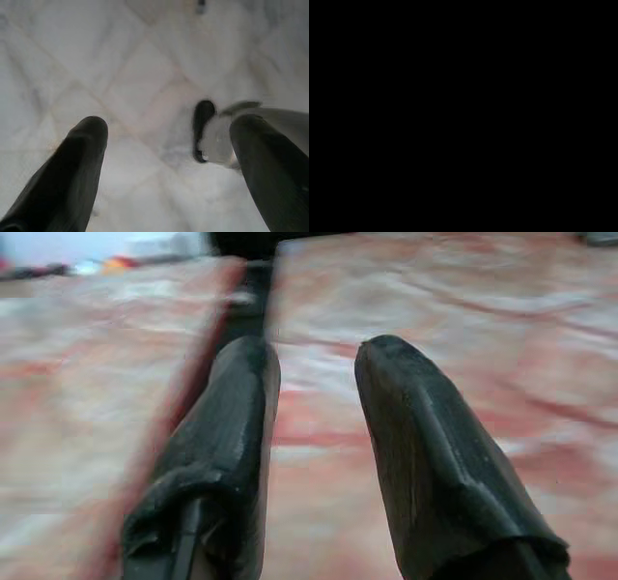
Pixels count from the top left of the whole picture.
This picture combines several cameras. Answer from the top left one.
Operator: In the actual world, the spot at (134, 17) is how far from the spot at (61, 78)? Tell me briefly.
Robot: roughly 0.306 m
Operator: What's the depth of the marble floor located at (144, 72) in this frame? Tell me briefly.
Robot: 0.608 m, roughly.
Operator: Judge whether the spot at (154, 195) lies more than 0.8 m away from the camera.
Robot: no
